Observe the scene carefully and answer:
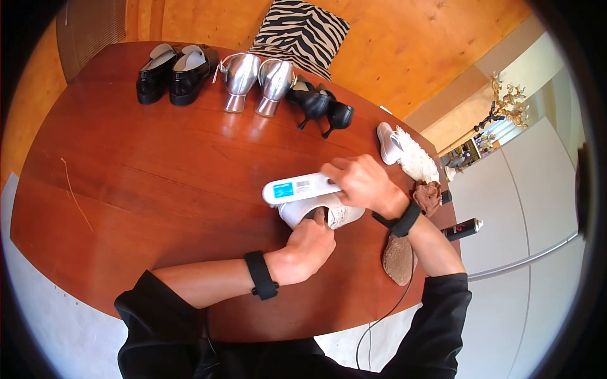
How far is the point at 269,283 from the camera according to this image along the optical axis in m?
0.208

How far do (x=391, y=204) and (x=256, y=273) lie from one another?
0.204 metres

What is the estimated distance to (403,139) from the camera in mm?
655

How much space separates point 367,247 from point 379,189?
7.21 inches

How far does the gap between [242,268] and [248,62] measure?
1.125ft

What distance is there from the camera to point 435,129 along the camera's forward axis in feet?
4.712

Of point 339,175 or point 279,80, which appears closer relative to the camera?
point 339,175

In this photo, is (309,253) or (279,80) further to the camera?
(279,80)

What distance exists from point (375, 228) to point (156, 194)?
43.9 centimetres

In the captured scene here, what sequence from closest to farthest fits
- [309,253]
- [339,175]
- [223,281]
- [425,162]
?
[223,281]
[309,253]
[339,175]
[425,162]

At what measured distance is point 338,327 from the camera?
0.348 m

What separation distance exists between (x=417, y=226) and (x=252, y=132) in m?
0.438

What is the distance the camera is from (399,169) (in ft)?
1.878

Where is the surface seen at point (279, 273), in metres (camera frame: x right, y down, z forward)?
(-0.019, 0.100, 0.222)

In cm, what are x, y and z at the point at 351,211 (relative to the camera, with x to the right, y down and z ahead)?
(10.8, 3.8, 35.8)

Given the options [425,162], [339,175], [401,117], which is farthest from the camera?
[401,117]

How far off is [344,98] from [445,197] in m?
0.570

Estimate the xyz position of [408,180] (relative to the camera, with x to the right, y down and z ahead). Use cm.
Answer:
(39.3, -3.9, 58.4)

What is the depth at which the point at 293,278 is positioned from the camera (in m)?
0.227

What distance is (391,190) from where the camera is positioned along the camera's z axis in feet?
0.850

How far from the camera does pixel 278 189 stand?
29.2cm

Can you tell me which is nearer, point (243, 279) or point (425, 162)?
point (243, 279)

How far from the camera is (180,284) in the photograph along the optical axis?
178mm
